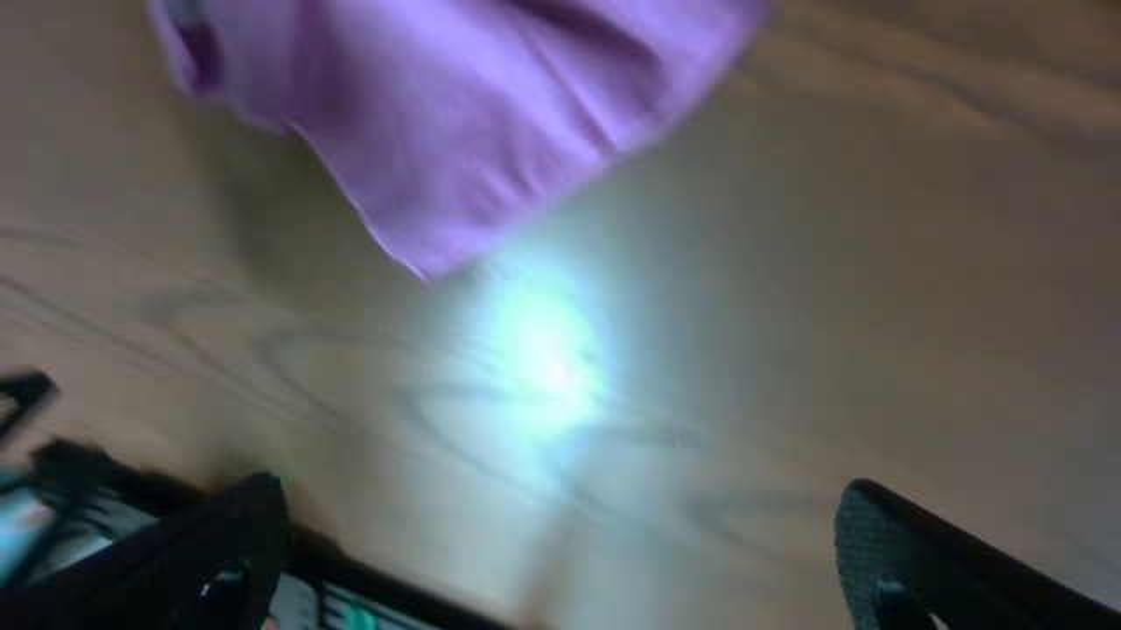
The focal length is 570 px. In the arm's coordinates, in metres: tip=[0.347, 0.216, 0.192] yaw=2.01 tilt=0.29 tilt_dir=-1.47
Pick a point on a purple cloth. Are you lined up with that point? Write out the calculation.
Purple cloth: pixel (465, 104)
Going straight down, the gripper lands at: (671, 253)
Offset right in the image ≈ -0.106 m
Offset up in the image ≈ 0.070 m
Image right, in the arm's axes = (cos(yaw), sin(yaw)) = (cos(2.01), sin(2.01)) = (-0.425, 0.905)
Image up, in the arm's axes = (-sin(yaw), cos(yaw)) = (-0.905, -0.425)
Move = offset right × image right + offset up × image up = -0.106 × (-0.425, 0.905) + 0.070 × (-0.905, -0.425) = (-0.018, -0.126) m
New position = tip + move = (0.347, 0.216) + (-0.018, -0.126) = (0.329, 0.090) m
Distance to move = √((-0.018)² + (-0.126)²) = 0.127 m
Lined up (within 0.02 m)? 0.127 ≥ 0.02, so no
